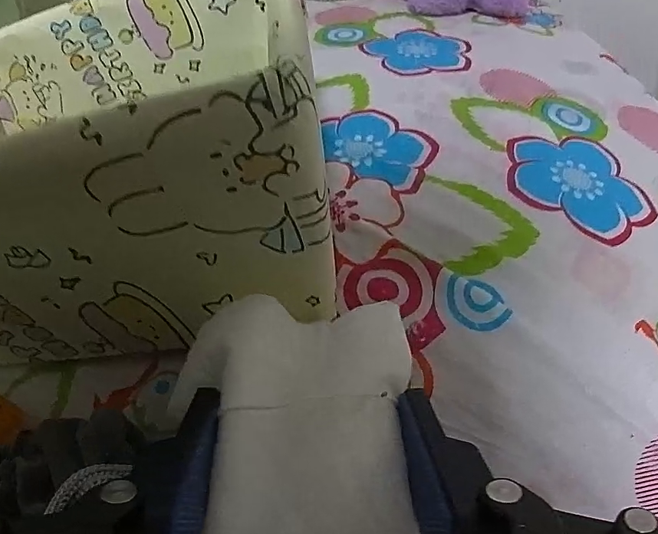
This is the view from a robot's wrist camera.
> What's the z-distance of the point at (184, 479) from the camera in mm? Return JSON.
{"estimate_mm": 79}
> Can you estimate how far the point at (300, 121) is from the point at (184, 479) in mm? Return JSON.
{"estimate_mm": 77}
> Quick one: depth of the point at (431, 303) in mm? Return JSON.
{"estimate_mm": 169}
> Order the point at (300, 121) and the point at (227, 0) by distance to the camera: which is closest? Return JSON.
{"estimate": "point at (300, 121)"}
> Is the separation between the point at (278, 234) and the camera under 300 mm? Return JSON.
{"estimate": true}
